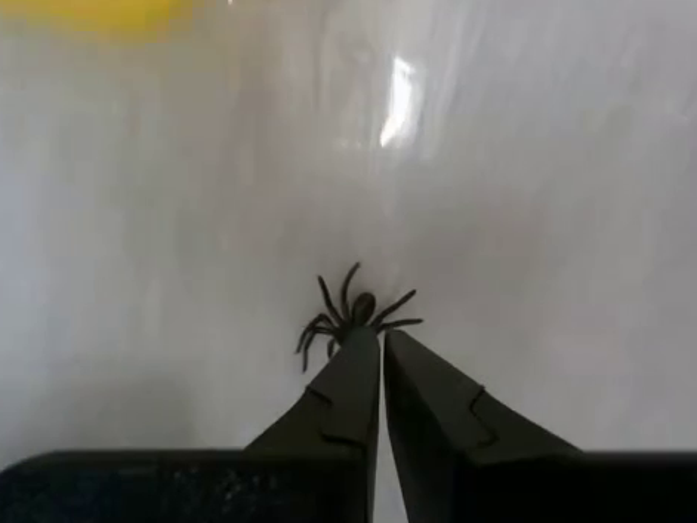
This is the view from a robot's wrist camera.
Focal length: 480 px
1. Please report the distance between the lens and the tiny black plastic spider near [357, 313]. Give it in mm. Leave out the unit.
128
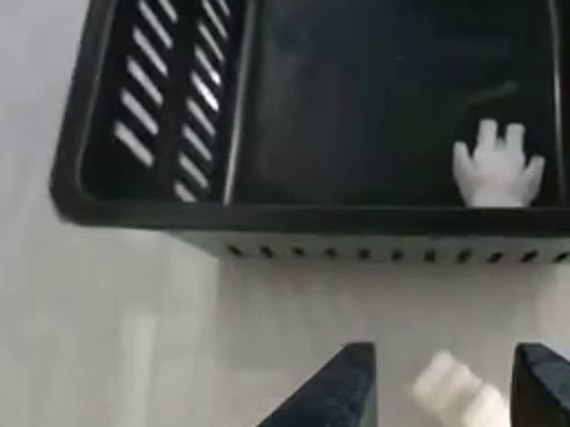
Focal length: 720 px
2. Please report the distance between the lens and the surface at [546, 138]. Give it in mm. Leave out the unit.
169
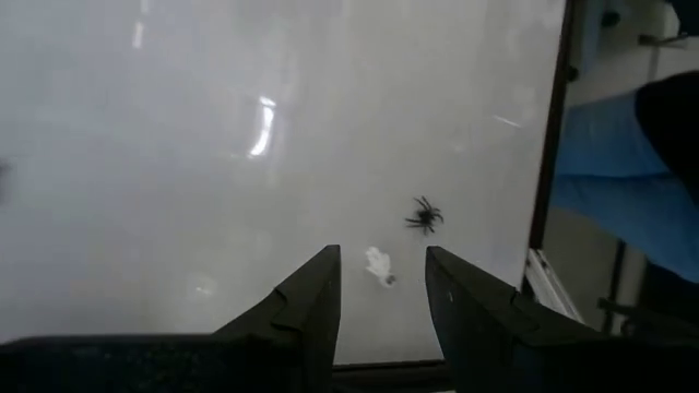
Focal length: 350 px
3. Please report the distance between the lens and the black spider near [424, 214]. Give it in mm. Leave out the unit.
299
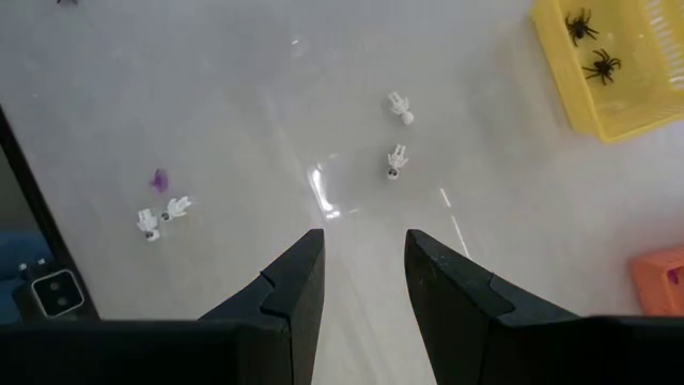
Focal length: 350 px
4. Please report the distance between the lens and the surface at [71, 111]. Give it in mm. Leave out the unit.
378
